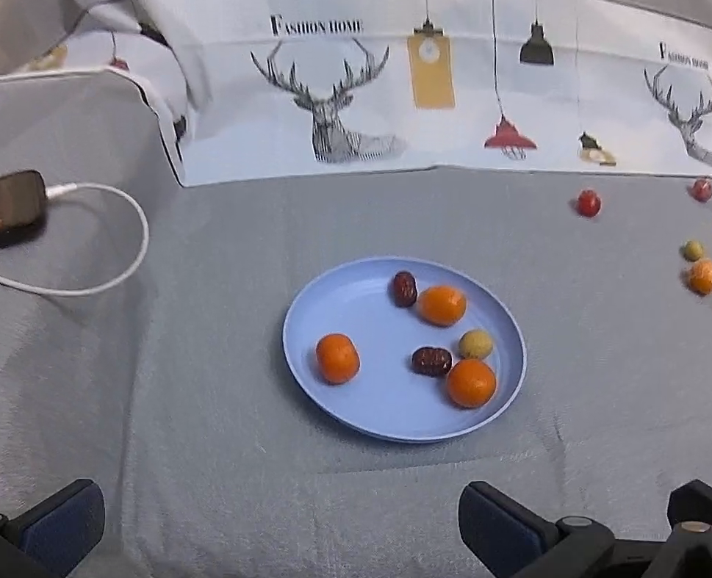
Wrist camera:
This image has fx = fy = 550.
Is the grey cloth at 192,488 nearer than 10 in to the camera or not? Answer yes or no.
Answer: no
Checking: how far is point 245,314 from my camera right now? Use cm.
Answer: ~47.5 cm
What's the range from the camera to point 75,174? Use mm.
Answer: ~375 mm
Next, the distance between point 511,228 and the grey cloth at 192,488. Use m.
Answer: ~0.427 m
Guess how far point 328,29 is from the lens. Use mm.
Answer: ~685 mm
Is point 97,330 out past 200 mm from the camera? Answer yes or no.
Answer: yes
